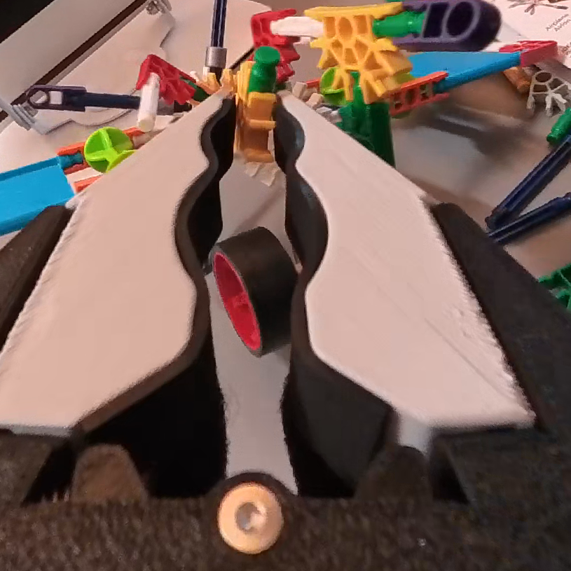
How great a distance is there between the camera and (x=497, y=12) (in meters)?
0.097

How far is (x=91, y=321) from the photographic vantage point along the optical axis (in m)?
0.077

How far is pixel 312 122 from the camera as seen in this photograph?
0.369 feet

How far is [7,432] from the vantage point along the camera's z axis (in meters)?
0.067

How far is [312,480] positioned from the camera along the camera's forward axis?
21.3cm

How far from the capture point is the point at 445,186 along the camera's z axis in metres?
0.245

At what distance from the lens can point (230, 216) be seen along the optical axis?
29.2 centimetres

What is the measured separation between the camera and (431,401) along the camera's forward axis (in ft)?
0.231
